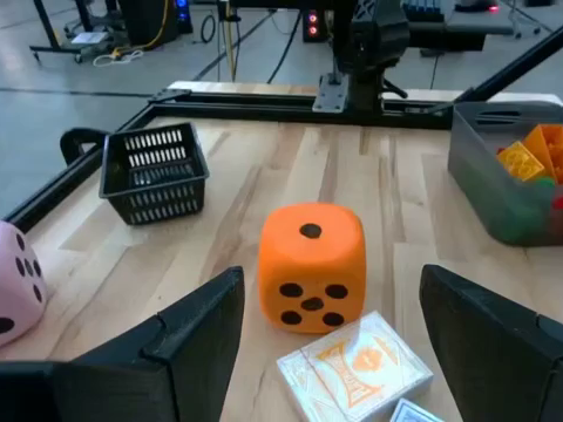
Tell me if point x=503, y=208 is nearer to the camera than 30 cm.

no

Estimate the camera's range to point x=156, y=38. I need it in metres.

about 4.27 m

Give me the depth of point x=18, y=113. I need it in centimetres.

about 298 cm

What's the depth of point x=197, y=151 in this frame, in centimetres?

about 47 cm

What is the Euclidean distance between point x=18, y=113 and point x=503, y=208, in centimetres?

about 352 cm

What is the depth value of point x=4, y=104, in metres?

about 3.12 m

